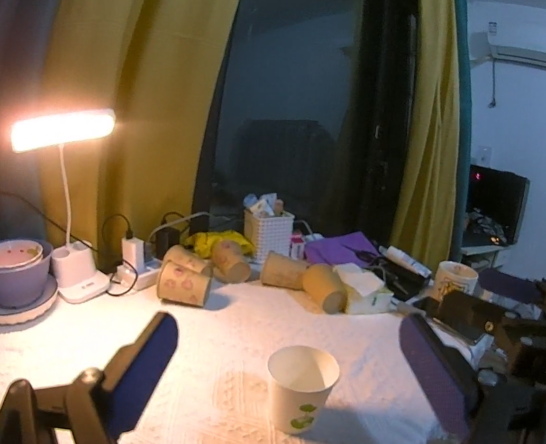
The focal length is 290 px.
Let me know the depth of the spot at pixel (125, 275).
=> Around 50.8 centimetres.
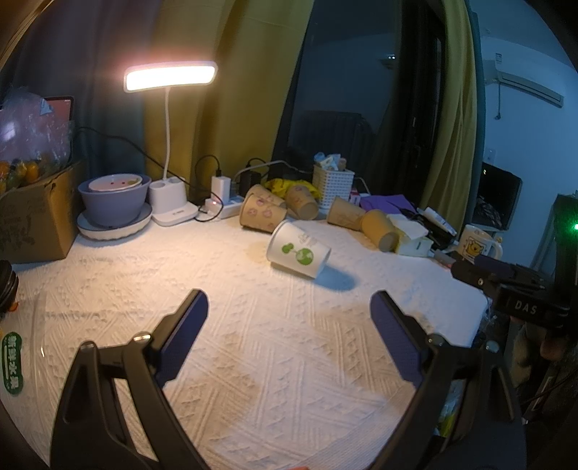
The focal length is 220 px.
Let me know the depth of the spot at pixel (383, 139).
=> Around 102.1 centimetres.
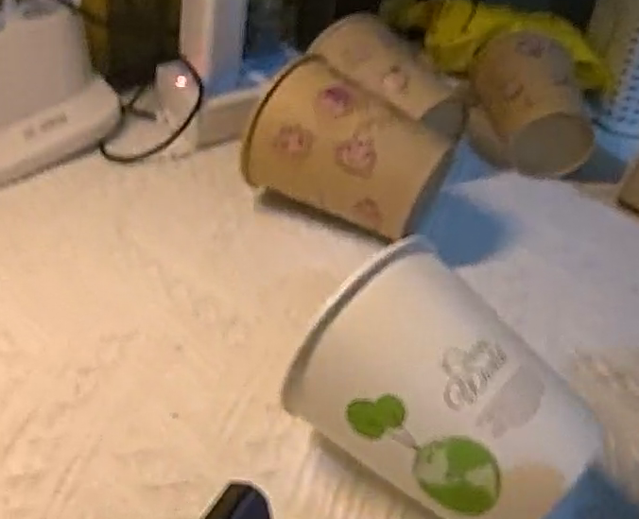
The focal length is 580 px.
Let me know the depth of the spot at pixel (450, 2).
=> Around 38.8 centimetres.
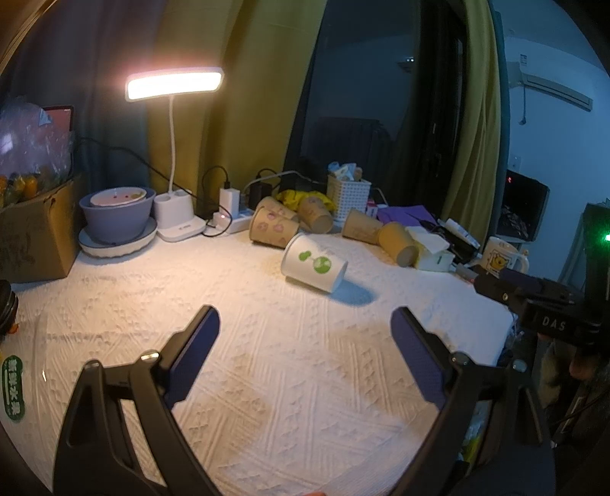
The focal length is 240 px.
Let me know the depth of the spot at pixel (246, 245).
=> Around 44.2 centimetres.
